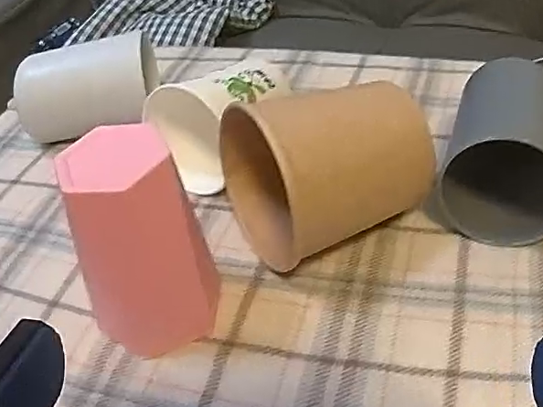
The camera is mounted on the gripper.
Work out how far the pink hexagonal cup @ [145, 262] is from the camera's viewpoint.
~22.6 cm
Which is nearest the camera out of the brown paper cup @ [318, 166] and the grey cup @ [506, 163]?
the brown paper cup
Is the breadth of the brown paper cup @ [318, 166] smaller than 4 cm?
no
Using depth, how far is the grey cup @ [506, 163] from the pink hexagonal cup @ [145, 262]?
~22.7 cm
